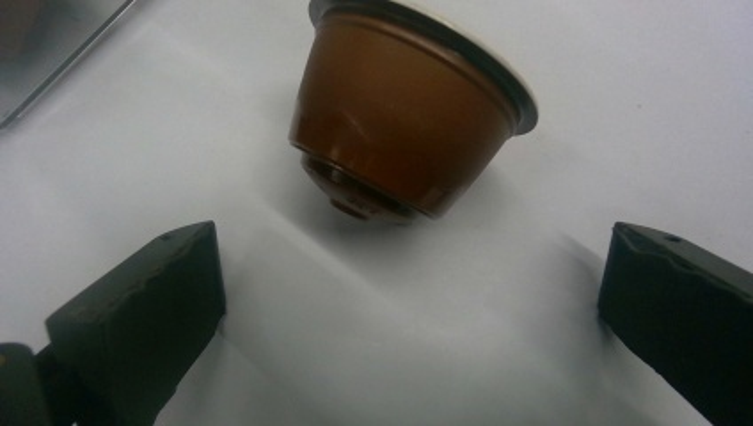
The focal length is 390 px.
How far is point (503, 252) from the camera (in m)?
0.101
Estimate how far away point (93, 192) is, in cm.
10.4
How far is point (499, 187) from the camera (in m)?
0.107
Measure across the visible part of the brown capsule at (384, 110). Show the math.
Real size ~ 4.9 cm
Opposite edges: (299, 98), (527, 132)
Apparent size = sqrt((527 - 299)**2 + (132 - 98)**2) = 231 px
